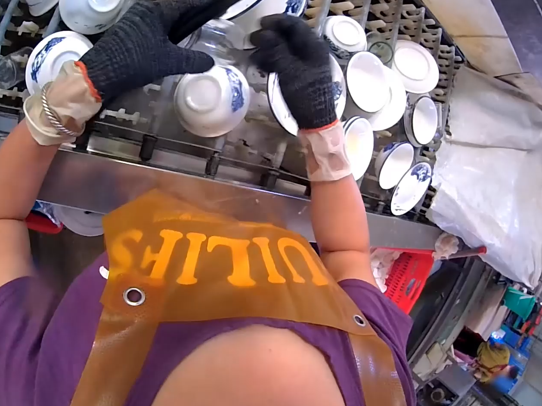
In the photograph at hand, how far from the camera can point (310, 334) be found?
16.7 centimetres

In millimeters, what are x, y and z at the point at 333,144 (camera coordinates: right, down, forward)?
(70, -64, 283)

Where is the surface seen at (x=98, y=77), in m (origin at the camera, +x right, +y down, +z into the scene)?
(-0.132, -0.097, 0.156)

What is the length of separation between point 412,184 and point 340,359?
1.807ft

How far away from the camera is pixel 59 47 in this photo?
0.202 m

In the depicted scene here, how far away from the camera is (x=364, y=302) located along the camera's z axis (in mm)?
257

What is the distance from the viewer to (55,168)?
28.5 centimetres

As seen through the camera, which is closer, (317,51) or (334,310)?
(334,310)

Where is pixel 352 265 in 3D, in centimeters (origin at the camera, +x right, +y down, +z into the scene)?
(10.7, 8.1, 32.6)

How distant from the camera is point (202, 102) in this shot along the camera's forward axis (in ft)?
1.044

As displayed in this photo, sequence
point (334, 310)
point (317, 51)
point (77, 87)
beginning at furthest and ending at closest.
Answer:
1. point (317, 51)
2. point (334, 310)
3. point (77, 87)

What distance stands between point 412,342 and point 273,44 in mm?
2305

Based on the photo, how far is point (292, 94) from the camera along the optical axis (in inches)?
9.83

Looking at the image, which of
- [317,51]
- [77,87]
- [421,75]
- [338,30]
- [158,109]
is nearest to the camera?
[77,87]

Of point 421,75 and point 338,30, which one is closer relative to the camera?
point 338,30

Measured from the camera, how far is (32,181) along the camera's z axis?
0.186 m

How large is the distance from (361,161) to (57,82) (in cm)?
47.6

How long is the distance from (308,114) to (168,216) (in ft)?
0.577

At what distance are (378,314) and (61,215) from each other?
3.295 ft

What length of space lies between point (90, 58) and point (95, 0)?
0.561ft

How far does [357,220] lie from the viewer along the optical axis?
0.343 meters

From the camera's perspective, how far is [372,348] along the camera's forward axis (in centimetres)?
18.9
